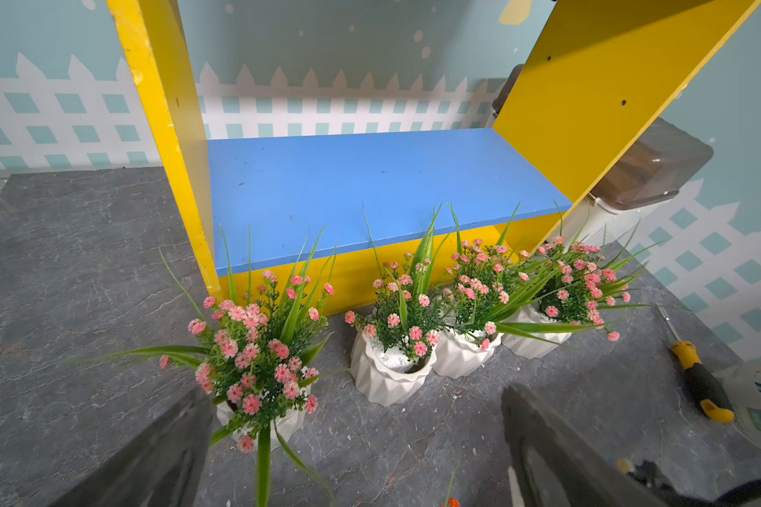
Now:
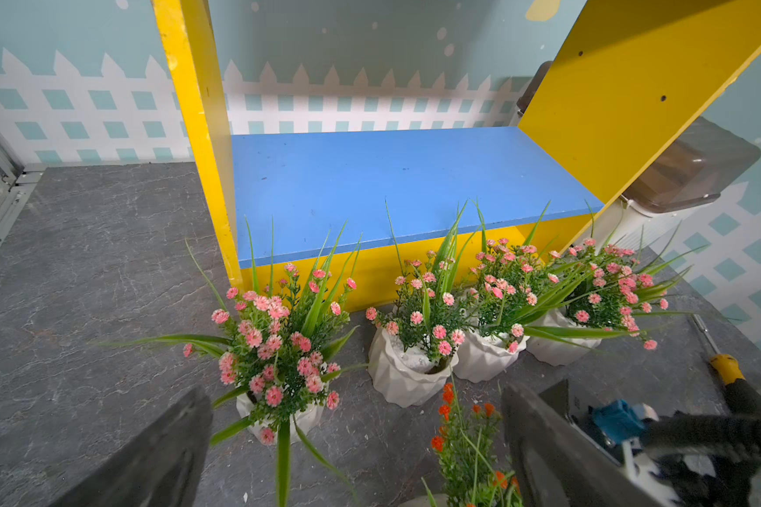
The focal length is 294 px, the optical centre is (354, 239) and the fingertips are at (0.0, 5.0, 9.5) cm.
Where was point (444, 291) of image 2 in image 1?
[421, 292]
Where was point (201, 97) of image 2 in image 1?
[170, 109]
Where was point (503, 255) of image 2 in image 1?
[477, 256]
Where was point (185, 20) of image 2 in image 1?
[149, 35]
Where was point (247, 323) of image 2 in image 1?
[223, 333]
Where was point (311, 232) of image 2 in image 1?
[289, 238]
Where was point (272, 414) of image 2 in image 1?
[252, 421]
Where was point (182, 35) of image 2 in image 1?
[147, 50]
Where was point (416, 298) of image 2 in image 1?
[394, 300]
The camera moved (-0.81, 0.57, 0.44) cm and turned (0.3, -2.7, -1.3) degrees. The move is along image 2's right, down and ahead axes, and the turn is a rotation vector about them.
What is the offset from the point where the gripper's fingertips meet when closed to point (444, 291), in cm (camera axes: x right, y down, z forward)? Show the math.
Same point in image 1: (421, 292)
Lens distortion: small
With the camera's turn undone = (421, 292) rotated by (-0.3, 2.7, 1.3) degrees = (435, 296)
Parallax in x = 435 - 444 = -9 px, too small to triangulate
Estimated depth ≈ 26.6 cm
Right of the camera ≈ 8.2 cm
Down from the camera ≈ 4.4 cm
From the fingertips = (right, down, depth) - fingertips = (8.2, 4.4, 26.6) - (0.0, 5.0, 9.5) = (8.2, -0.6, 17.1) cm
Would closing now pinch that exact spot? no
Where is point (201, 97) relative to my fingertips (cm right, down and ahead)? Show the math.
Same point in image 1: (170, 109)
Lens distortion: small
With the camera's turn undone = (170, 109) rotated by (-0.3, 2.7, 1.3) degrees = (192, 110)
Parallax in y = 110 - 97 = 13 px
Pixels from centre = 110 - 239 = -129 px
Depth = (focal length × move down - pixels from centre × move ahead) / parallax = (294 × 0.57 - (-129) × 0.44) / 13 = (167.58 - (-56.76)) / 13 = 224.34 / 13 = 17.3 cm
Right of the camera ≈ -9.0 cm
Down from the camera ≈ -7.9 cm
From the fingertips = (right, down, depth) - fingertips = (-9.0, -7.9, 17.3) - (0.0, 5.0, 9.5) = (-9.0, -12.9, 7.8) cm
Would closing now pinch that exact spot? no
